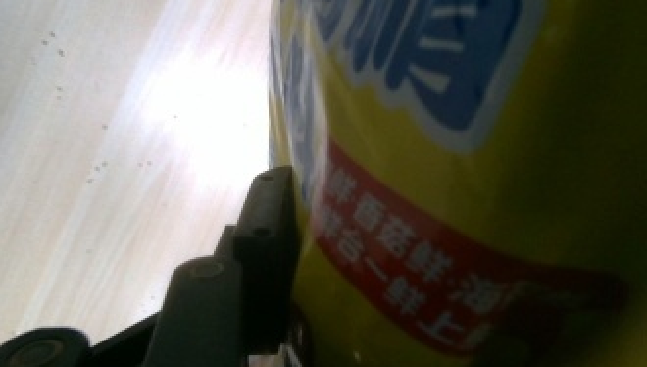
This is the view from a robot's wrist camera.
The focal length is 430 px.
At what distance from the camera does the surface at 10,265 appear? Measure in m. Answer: 0.198 meters.
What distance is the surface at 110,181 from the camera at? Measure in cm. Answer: 23.8 centimeters.
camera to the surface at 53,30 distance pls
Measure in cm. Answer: 17.4 centimeters.
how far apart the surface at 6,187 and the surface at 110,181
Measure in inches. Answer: 2.3 inches.
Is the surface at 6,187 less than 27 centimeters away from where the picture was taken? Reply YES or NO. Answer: YES.
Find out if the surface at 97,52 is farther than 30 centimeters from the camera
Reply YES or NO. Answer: NO.
